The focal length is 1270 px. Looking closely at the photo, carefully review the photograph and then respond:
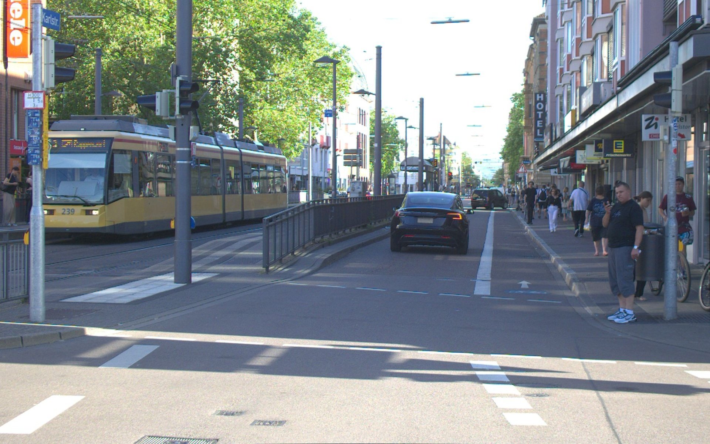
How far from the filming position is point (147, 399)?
9.39 metres

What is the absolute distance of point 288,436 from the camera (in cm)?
822

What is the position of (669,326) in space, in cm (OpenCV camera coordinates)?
(382, 130, 1525)

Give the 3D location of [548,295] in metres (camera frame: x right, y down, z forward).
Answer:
(2.99, 1.18, 19.40)

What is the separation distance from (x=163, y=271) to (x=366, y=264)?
4.63 metres

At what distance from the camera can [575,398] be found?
9850 millimetres

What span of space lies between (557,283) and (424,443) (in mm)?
14186

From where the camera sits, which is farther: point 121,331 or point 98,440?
point 121,331

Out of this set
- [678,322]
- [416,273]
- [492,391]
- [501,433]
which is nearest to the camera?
[501,433]

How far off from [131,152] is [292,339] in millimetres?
21272

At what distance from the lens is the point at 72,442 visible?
774cm

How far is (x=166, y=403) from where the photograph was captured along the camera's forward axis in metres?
9.20

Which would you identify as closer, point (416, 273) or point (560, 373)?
point (560, 373)

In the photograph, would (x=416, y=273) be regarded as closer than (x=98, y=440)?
No

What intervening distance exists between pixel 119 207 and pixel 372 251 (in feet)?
25.8

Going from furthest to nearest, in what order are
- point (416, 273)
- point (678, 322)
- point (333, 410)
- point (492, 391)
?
point (416, 273)
point (678, 322)
point (492, 391)
point (333, 410)

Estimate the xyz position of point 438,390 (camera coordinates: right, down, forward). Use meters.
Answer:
(0.69, 1.39, 10.27)

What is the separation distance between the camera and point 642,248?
51.5 ft

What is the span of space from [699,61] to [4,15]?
49442mm

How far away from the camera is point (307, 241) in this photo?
83.8 ft

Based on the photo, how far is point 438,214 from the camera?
28904 millimetres

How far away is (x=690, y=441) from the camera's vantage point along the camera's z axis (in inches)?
327

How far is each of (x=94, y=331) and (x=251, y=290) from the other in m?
5.68
